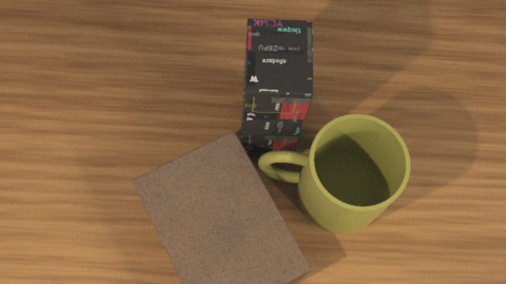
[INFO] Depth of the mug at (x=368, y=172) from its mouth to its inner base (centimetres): 8.9 cm
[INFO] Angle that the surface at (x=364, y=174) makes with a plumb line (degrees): 90 deg
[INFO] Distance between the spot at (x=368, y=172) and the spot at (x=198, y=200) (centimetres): 16.7 cm
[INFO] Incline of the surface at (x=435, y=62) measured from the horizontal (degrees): 0 deg
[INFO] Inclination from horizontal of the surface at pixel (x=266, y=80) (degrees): 0 deg
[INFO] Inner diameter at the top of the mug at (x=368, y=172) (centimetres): 7.3 cm
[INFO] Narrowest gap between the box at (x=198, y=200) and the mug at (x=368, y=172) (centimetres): 0.4 cm
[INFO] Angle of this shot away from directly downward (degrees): 19 deg
